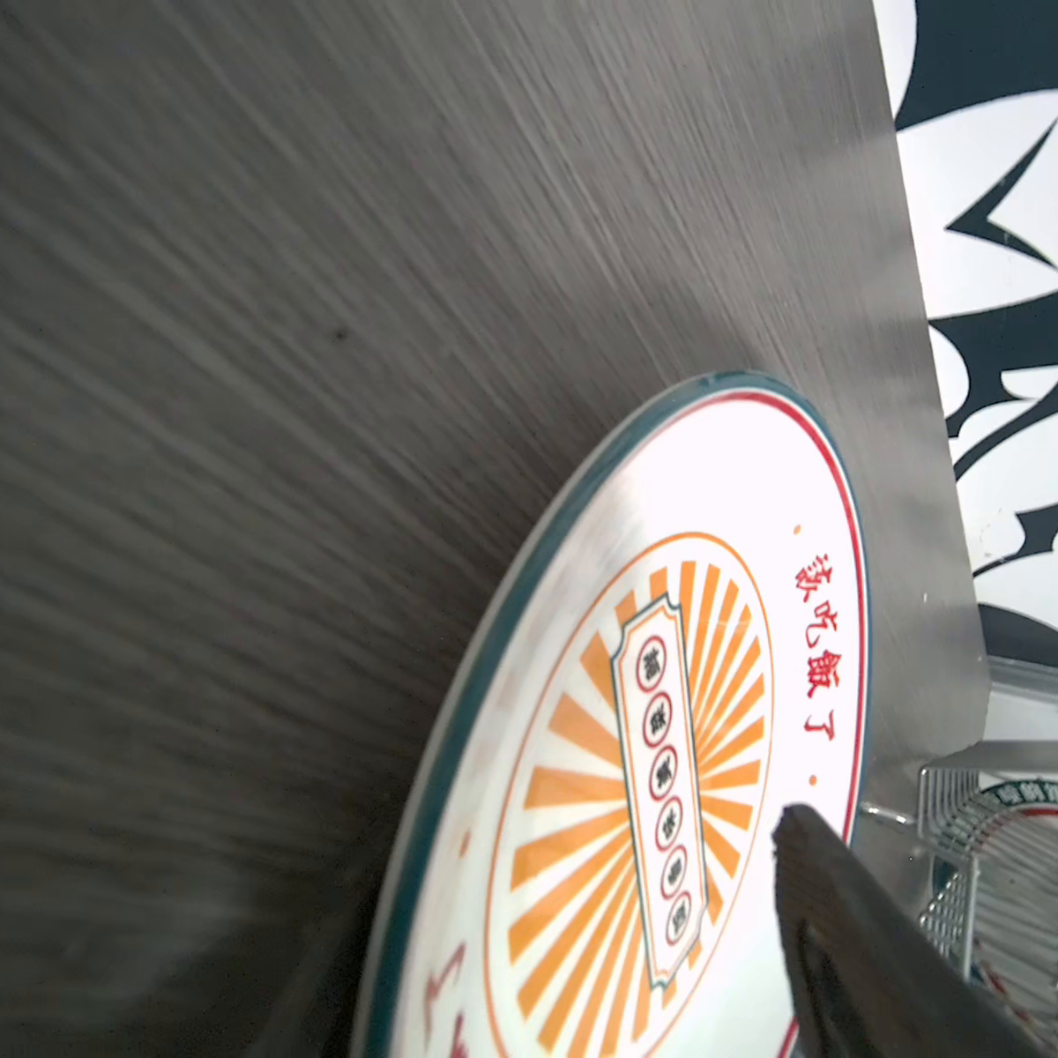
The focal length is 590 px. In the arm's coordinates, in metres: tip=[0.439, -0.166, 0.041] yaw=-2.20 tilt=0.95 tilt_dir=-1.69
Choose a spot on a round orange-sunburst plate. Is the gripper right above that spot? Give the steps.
Round orange-sunburst plate: pixel (659, 699)
Where the gripper would land: (506, 808)
Gap right in the picture ≈ 0.052 m
Gap up in the picture ≈ 0.003 m
Picture right, in the arm's axes = (cos(yaw), sin(yaw)) = (cos(-2.20), sin(-2.20)) = (-0.589, -0.808)
Picture up, in the arm's axes = (-sin(yaw), cos(yaw)) = (0.808, -0.589)
Move = gap right * picture right + gap up * picture up = 0.052 * (-0.589, -0.808) + 0.003 * (0.808, -0.589) = (-0.028, -0.044) m
Goal = tip + move = (0.439, -0.166) + (-0.028, -0.044) = (0.411, -0.210) m
Distance to move = sqrt((-0.028)^2 + (-0.044)^2) = 0.052 m
Lined up (within 0.02 m)? 0.052 >= 0.02, so no
